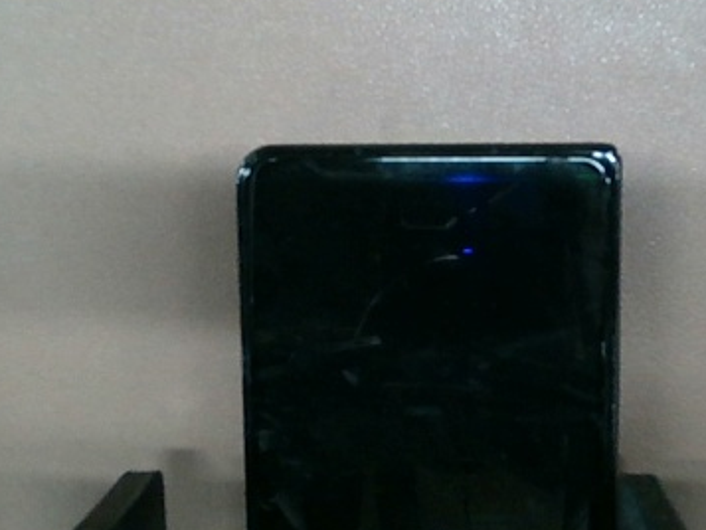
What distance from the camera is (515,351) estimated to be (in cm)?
13.9

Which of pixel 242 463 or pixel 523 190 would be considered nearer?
pixel 523 190

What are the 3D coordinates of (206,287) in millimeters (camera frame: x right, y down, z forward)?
(-28, 4, 156)

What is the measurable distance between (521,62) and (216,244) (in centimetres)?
6.9

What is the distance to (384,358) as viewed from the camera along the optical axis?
0.470ft

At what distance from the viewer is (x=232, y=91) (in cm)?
14.8

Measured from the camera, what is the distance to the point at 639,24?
13.3cm

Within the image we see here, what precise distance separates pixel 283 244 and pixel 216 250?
0.060 feet

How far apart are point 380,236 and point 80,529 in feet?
0.23

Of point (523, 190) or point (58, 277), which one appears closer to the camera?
point (523, 190)

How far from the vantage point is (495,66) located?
0.456 ft

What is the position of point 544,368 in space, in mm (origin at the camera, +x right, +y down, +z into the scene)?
(35, 19, 139)

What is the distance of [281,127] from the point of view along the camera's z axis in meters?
0.15

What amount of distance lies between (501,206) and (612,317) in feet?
0.09

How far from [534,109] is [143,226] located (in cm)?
8.0

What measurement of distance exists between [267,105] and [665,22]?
76mm

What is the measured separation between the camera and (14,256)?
161mm

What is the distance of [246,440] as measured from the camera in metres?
0.15

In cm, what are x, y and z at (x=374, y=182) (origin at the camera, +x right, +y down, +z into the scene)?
(0.4, -1.5, 13.8)

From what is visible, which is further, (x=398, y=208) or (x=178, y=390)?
(x=178, y=390)

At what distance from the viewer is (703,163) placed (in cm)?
13.6
